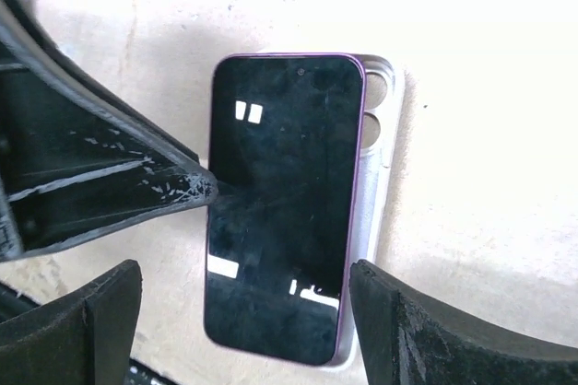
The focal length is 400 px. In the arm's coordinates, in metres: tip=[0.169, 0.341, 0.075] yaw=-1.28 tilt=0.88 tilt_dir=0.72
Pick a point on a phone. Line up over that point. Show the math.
Phone: pixel (287, 96)
Going straight down, the gripper lands at: (290, 248)
Error right in the picture ≈ 0.000 m
Error up in the picture ≈ 0.070 m
Picture right, in the arm's axes = (cos(yaw), sin(yaw)) = (cos(-1.28), sin(-1.28)) = (0.287, -0.958)
Picture up, in the arm's axes = (-sin(yaw), cos(yaw)) = (0.958, 0.287)
Move = error right * picture right + error up * picture up = 0.000 * (0.287, -0.958) + 0.070 * (0.958, 0.287) = (0.067, 0.020) m
Goal = tip + move = (0.169, 0.341) + (0.067, 0.020) = (0.236, 0.361) m
Length of the move = sqrt(0.067^2 + 0.020^2) = 0.070 m
Already lined up (within 0.02 m)? 0.070 >= 0.02, so no
